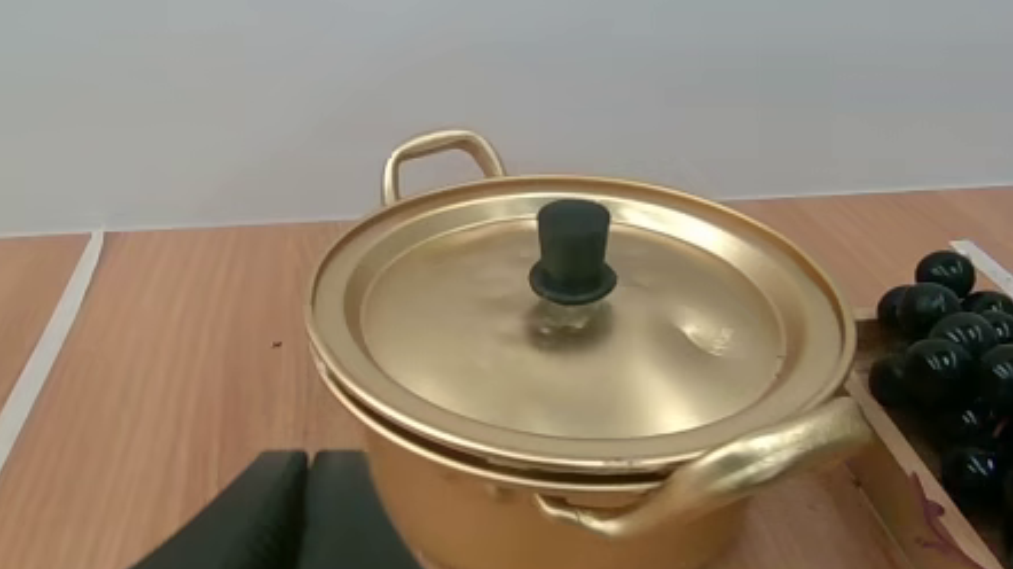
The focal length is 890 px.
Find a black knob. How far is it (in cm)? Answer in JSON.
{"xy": [571, 274], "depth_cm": 27.6}
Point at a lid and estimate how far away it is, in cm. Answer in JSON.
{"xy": [617, 331], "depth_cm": 26.6}
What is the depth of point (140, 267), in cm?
46.4
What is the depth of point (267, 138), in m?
0.473
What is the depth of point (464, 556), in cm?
26.6
